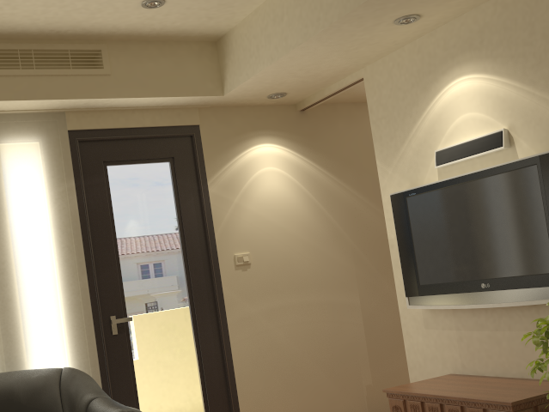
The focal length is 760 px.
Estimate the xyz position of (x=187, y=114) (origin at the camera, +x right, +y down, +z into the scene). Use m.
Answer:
(-0.65, -0.68, 5.68)

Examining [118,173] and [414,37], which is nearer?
[414,37]

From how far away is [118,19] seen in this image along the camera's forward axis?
481 cm

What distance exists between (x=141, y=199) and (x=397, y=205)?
5.96 ft

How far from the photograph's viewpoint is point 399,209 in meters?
4.99

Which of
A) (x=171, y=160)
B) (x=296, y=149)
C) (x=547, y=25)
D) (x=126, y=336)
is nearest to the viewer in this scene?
(x=547, y=25)

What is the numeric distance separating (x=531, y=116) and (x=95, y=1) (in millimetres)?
2526

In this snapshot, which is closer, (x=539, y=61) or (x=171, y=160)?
(x=539, y=61)

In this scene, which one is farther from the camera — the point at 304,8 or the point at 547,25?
the point at 304,8

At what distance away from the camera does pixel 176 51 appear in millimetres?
5407

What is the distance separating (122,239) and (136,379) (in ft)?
3.28

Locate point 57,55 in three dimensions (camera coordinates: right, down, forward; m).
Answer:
(-1.46, -1.01, 5.09)

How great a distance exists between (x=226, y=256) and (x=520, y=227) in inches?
89.1

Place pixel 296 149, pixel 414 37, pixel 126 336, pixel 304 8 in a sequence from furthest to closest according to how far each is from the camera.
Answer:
pixel 296 149 > pixel 126 336 > pixel 414 37 > pixel 304 8

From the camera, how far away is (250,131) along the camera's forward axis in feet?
19.5

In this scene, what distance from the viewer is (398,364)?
20.6ft

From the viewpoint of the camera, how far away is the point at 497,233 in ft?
14.1

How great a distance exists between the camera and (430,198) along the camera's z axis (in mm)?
4738

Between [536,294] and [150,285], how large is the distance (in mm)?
2610

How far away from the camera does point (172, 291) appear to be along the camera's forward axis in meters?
5.48

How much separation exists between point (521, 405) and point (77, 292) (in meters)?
2.87

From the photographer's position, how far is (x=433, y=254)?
475 cm

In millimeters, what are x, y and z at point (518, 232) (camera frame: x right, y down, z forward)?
(1293, 143, 4173)
